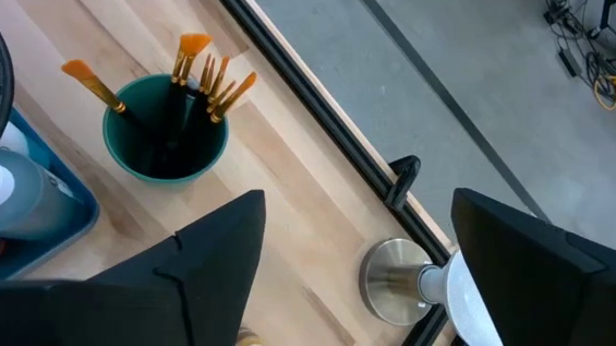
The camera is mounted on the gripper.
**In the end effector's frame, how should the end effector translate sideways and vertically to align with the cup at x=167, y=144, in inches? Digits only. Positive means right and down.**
(-6.4, 2.2)

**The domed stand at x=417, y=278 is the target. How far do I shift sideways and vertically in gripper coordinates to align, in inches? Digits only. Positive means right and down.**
(3.0, 8.0)

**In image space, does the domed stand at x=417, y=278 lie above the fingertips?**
no

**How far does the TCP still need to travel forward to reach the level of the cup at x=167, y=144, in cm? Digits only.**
20.4

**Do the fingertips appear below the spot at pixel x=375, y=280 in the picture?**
no

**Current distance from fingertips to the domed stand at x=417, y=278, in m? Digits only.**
0.297

